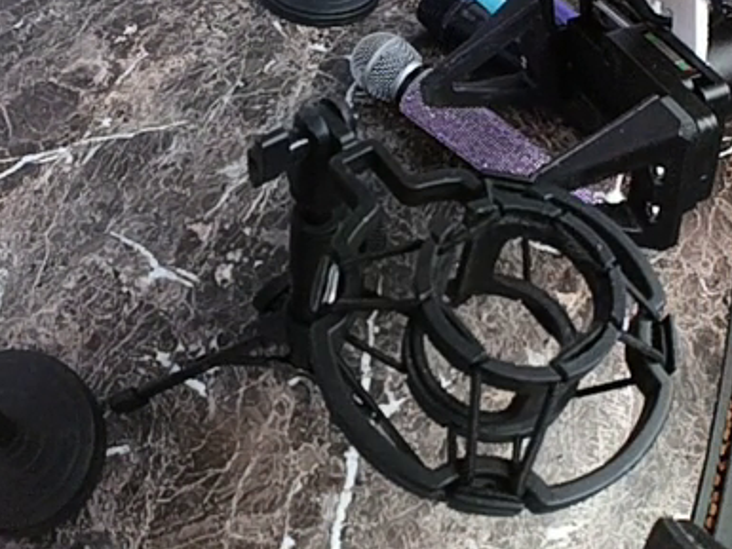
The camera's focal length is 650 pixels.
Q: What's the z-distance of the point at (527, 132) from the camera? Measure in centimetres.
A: I'd estimate 48.0 centimetres.
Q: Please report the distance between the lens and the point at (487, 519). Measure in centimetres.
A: Somewhere near 34.2 centimetres.
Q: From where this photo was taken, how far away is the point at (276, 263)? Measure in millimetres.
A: Roughly 410 millimetres.
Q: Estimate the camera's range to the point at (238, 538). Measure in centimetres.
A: I'd say 32.3 centimetres.
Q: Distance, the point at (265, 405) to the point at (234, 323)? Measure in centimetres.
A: 5.4 centimetres or so.
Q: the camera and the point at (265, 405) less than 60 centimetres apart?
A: yes
